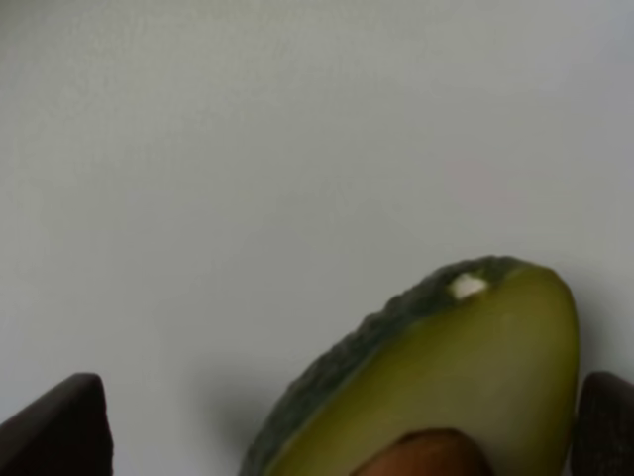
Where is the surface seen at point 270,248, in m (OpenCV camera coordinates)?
(-0.011, 0.002, 0.138)

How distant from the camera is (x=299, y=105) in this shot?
0.126 metres

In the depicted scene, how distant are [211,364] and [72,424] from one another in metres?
0.049

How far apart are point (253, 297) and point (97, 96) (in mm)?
56

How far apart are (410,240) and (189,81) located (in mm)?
58

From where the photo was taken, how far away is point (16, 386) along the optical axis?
159 mm

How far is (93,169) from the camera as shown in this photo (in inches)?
5.37

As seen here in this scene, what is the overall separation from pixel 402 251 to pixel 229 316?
4.5cm

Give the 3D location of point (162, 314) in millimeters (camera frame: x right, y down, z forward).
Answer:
(-38, 18, 147)

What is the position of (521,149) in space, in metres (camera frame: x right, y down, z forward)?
(0.041, -0.018, 0.124)

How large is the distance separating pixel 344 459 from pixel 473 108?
72 millimetres

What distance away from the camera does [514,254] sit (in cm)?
13.2

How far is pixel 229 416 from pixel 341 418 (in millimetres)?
61

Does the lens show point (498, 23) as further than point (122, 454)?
No

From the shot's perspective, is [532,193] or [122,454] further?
[122,454]

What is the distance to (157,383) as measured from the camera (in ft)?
0.505

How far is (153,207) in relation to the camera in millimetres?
138

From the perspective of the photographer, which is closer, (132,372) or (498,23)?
(498,23)

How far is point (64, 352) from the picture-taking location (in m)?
0.154

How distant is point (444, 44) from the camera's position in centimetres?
11.9

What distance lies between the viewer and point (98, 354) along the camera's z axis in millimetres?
153
